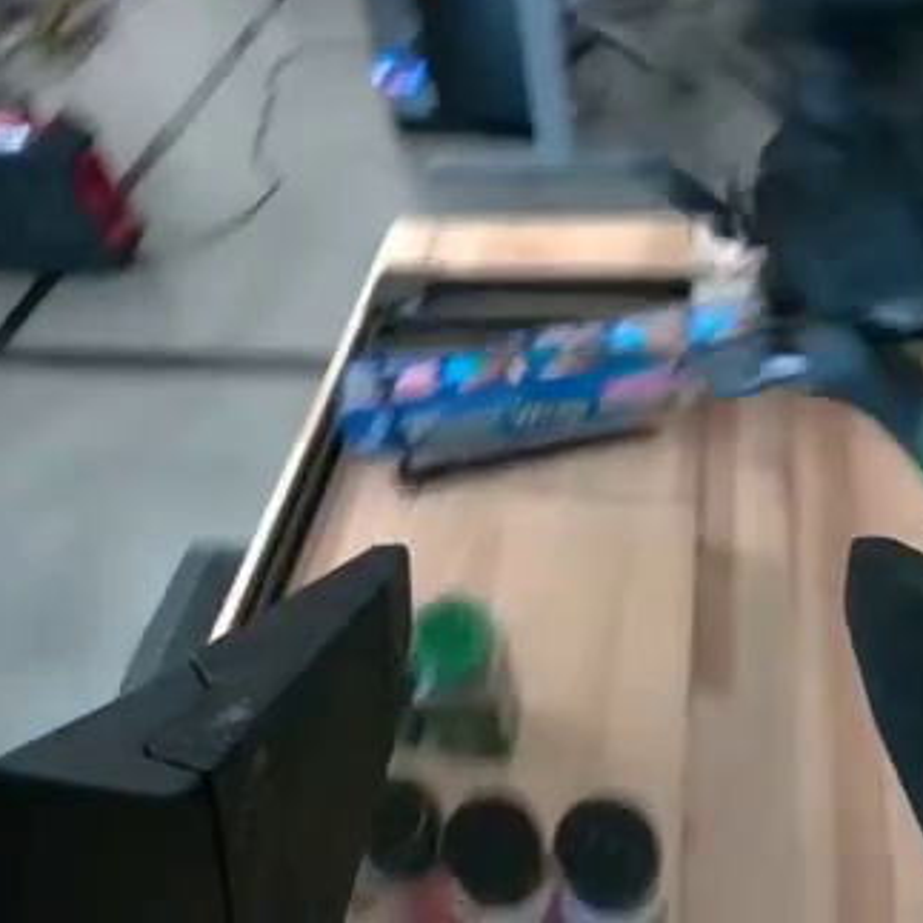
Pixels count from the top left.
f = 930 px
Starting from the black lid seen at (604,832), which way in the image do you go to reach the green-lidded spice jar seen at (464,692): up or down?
up
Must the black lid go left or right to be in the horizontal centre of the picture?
left
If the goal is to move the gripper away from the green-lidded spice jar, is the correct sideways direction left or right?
right
